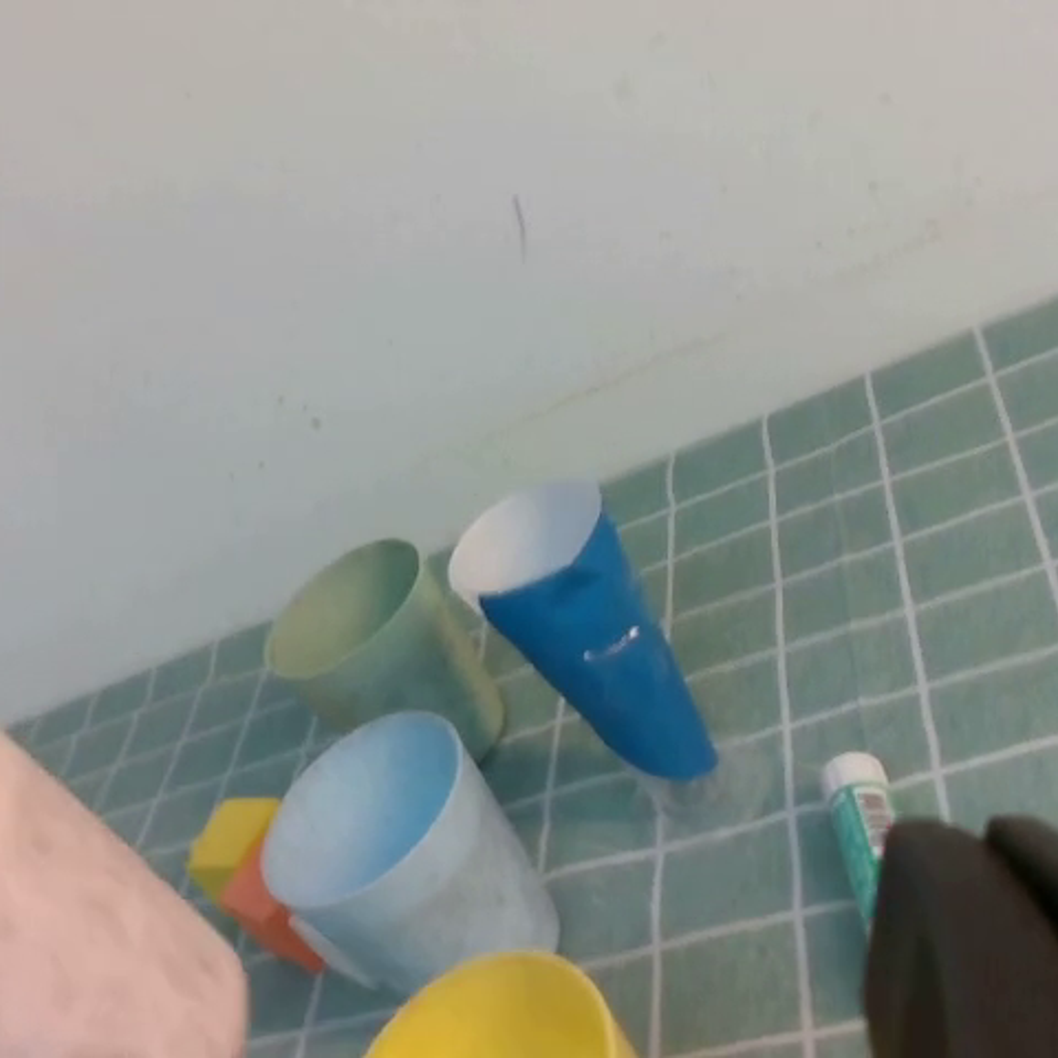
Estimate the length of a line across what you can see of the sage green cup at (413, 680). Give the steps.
Physical size: about 10.8 cm
Edge pixels: (313, 580), (486, 753)
Size in the image = sqrt((486 - 313)^2 + (753 - 580)^2) = 245 px
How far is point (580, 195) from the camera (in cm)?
60.3
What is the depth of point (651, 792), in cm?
48.0
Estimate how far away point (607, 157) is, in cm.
59.0
